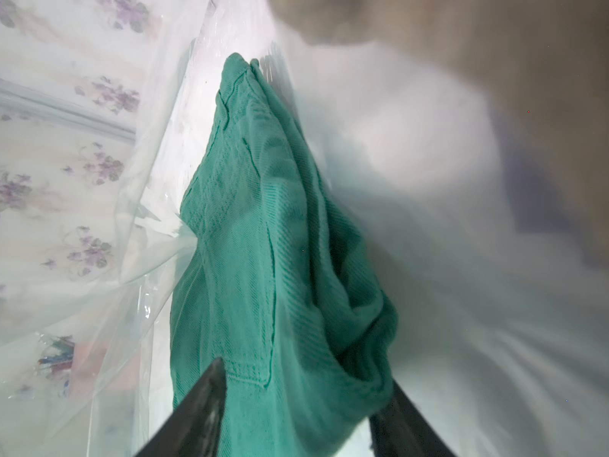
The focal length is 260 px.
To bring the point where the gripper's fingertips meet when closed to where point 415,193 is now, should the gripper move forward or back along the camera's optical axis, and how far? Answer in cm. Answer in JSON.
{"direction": "forward", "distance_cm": 2.2}

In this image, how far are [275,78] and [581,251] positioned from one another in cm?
20.9

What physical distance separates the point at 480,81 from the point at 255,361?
17.9 cm

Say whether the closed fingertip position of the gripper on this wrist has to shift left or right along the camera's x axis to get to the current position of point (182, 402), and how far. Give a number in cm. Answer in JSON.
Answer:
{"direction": "left", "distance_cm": 3.2}

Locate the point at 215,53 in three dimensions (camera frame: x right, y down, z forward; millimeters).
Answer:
(-134, -243, 372)

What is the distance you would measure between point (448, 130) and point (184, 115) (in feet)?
1.611

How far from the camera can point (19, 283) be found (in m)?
0.499

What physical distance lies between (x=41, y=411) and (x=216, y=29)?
73.9 centimetres

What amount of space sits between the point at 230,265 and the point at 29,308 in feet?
1.967

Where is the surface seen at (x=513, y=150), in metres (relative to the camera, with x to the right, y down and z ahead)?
(0.072, -0.025, 0.093)

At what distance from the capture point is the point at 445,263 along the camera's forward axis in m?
0.106

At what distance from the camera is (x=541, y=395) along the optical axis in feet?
0.272

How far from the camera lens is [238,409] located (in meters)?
0.172

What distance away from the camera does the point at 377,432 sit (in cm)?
8.6

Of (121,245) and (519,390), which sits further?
(121,245)

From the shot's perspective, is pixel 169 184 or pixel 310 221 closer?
pixel 310 221

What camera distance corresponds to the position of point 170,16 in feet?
1.511

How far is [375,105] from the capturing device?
0.136m

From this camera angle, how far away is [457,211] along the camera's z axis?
0.344 ft

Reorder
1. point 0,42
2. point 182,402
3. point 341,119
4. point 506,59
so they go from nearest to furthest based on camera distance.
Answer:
1. point 182,402
2. point 506,59
3. point 341,119
4. point 0,42

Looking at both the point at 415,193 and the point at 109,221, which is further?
the point at 109,221

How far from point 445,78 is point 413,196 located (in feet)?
0.155

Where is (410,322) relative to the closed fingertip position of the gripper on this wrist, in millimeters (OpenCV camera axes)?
(50, -12, 18)

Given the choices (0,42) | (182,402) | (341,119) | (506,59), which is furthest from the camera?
(0,42)

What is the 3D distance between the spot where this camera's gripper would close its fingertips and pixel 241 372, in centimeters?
9.9

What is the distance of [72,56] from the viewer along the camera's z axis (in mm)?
503

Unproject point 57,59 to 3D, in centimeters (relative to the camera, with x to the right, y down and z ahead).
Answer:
(-51.9, -32.9, 50.5)
